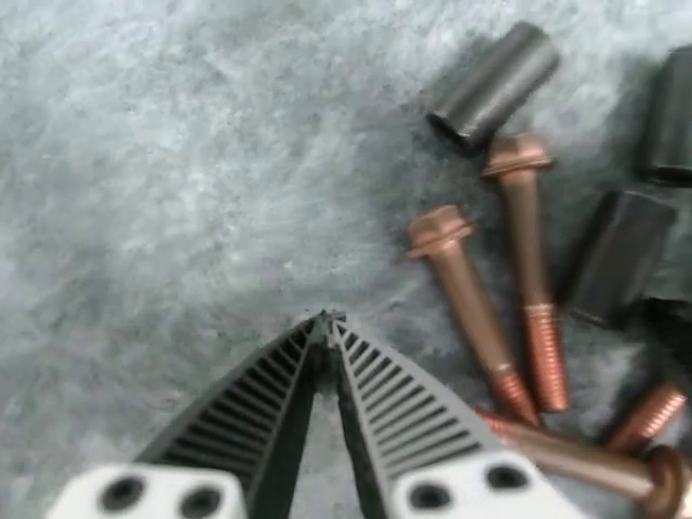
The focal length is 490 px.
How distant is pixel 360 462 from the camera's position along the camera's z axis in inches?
3.63

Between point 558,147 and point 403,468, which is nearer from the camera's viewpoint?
point 403,468

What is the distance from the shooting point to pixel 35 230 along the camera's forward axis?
14.8 cm

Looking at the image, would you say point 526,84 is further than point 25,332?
No

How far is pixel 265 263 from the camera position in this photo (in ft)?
0.463

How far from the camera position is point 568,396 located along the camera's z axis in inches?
5.08

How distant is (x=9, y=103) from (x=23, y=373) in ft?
0.275

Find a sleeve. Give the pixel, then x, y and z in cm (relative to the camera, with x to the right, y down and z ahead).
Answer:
(492, 88), at (3.7, -4.4, 12.4)

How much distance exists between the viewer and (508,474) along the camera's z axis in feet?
0.247

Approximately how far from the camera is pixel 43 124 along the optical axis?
15.0 centimetres

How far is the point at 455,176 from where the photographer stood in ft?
0.452

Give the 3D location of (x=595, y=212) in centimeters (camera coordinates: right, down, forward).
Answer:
(6.8, -1.3, 13.3)

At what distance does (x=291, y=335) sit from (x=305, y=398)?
15mm

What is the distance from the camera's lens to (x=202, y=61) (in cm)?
14.7

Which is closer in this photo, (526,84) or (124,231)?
(526,84)

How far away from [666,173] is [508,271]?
4.7 cm

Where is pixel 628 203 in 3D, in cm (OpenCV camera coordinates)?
(7.0, -1.4, 12.1)

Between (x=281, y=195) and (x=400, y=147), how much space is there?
37mm
